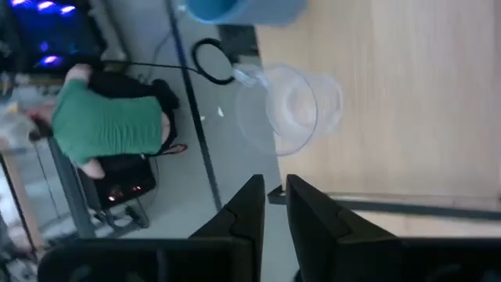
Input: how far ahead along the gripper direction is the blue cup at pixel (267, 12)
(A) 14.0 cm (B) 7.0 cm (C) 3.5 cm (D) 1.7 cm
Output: (A)
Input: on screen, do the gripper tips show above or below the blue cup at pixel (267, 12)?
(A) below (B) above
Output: (A)
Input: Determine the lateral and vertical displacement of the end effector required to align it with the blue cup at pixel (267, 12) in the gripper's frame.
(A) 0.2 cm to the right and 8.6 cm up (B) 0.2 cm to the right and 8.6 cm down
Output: (A)
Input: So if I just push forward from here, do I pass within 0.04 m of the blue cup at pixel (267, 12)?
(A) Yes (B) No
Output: (B)
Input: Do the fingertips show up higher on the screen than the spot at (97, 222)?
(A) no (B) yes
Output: (B)
